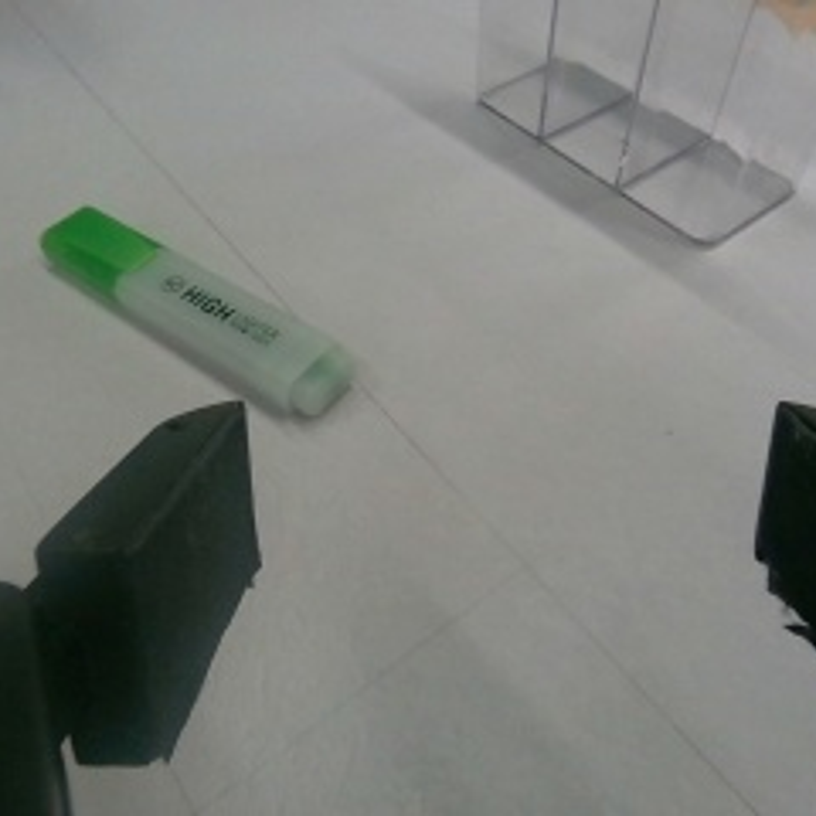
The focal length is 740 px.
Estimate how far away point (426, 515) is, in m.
0.197
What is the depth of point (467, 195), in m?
0.278
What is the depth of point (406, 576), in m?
0.186
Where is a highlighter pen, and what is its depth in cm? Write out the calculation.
Location: (229, 331)
Endpoints: (176, 342), (215, 278)
Apparent span = √((215 - 176)² + (342 - 278)²) = 75 px
Physical span ≈ 2.3 cm
Distance from the camera = focal length × physical span / apparent span = 740 × 2.3 / 75 = 22.7 cm
